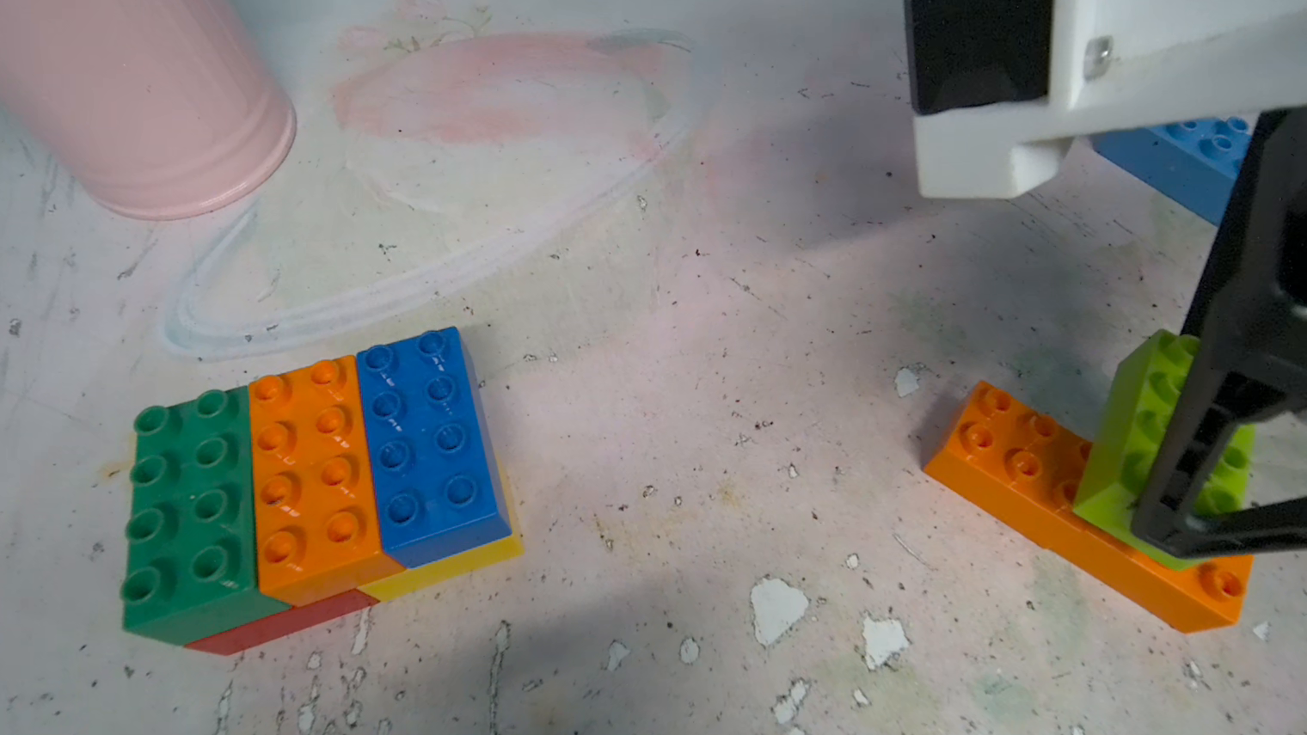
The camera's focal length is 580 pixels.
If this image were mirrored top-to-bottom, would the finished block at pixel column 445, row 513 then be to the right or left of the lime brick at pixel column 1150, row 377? left
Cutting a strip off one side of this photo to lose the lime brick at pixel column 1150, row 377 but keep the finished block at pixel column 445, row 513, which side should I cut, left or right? right
